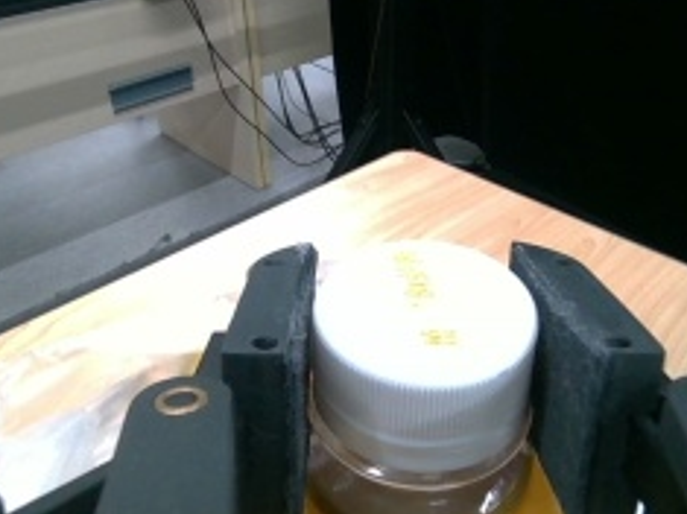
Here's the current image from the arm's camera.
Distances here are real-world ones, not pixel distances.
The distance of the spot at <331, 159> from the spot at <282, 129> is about 0.2 metres.
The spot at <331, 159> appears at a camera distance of 2.0 metres.
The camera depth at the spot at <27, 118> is 1.3 metres.
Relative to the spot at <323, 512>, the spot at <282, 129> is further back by 1.8 metres.
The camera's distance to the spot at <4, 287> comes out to 1.5 metres.
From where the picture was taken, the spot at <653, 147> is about 1.3 metres away.
